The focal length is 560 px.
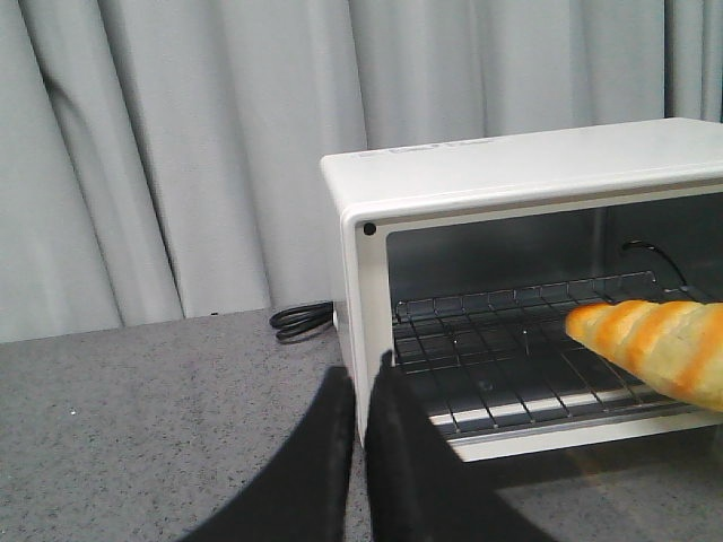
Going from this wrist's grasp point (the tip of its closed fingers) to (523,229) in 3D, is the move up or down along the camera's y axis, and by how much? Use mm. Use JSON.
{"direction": "up", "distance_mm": 50}

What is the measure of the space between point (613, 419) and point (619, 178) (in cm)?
16.3

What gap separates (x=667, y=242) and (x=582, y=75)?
26.2 cm

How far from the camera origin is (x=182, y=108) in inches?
23.58

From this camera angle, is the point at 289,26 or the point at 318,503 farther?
the point at 289,26

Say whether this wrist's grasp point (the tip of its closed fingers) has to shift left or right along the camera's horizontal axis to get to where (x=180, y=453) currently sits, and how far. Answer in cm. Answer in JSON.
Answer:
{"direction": "left", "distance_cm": 14.3}

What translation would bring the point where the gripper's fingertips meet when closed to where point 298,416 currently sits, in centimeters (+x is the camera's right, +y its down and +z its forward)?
(-5.4, 11.0, 35.9)

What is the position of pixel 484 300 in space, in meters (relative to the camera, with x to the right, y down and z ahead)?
(0.117, 0.051, 0.537)

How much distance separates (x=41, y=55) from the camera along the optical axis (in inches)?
22.99

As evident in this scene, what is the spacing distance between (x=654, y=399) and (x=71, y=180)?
1.951ft

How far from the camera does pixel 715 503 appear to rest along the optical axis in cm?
34.8

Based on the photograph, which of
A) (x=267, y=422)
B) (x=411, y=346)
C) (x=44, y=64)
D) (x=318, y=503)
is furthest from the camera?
(x=44, y=64)

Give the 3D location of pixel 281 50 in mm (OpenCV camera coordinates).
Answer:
(-89, -219, 618)

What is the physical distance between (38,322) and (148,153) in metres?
0.245

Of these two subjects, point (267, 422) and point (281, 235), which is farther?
point (281, 235)

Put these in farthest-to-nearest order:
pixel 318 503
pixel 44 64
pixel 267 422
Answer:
pixel 44 64 → pixel 267 422 → pixel 318 503

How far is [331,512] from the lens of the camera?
0.065m

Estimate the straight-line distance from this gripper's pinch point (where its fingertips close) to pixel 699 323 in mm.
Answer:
288

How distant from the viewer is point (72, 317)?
662mm

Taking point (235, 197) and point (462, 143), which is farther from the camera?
point (235, 197)

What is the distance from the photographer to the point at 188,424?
47.8 cm

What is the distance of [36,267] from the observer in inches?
25.12

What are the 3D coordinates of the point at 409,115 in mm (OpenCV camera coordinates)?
(55, -154, 647)

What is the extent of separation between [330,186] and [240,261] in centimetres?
30.8

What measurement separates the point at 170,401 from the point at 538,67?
1.740 ft

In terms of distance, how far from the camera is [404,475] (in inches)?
2.90

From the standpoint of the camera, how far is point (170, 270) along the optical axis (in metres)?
0.664
